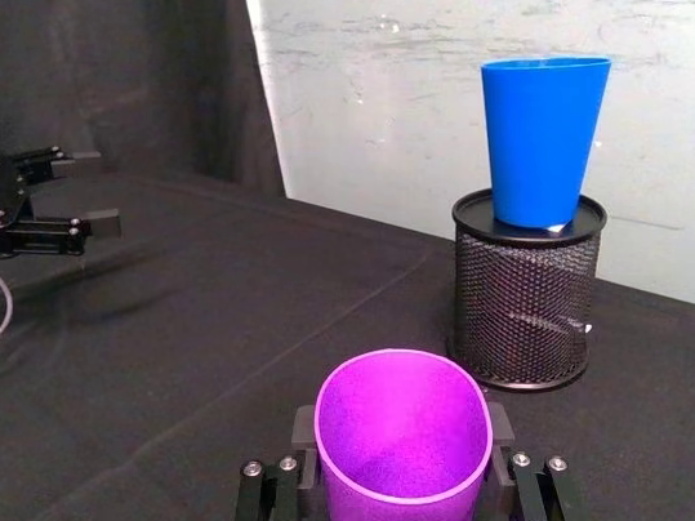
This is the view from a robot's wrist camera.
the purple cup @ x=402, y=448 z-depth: 7 in
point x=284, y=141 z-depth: 43 in
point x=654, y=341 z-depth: 13 in
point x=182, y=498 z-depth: 10 in
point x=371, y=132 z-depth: 35 in
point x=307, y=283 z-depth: 17 in
